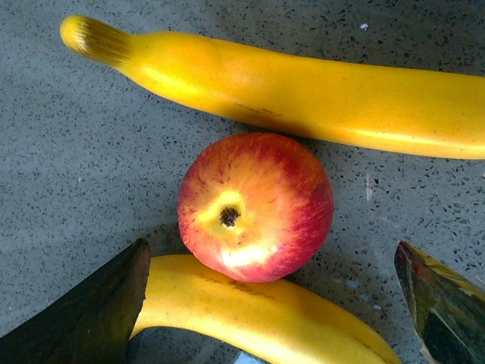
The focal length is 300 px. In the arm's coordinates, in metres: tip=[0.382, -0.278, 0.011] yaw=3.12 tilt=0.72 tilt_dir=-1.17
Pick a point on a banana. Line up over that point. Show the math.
Banana: pixel (402, 110)
Spot straight below the gripper: (278, 246)
Offset right in the picture: about 0.049 m
Offset up in the picture: about 0.058 m
Picture right, in the arm's axes = (cos(yaw), sin(yaw)) = (cos(3.12), sin(3.12)) = (-1.000, 0.022)
Picture up, in the arm's axes = (-sin(yaw), cos(yaw)) = (-0.022, -1.000)
Move = offset right * picture right + offset up * picture up = 0.049 * (-1.000, 0.022) + 0.058 * (-0.022, -1.000) = (-0.050, -0.057) m
New position = tip + move = (0.382, -0.278) + (-0.050, -0.057) = (0.332, -0.335) m
Distance to move = sqrt((-0.050)^2 + (-0.057)^2) = 0.076 m
Lined up before moving (within 0.02 m)? 0.076 >= 0.02, so no
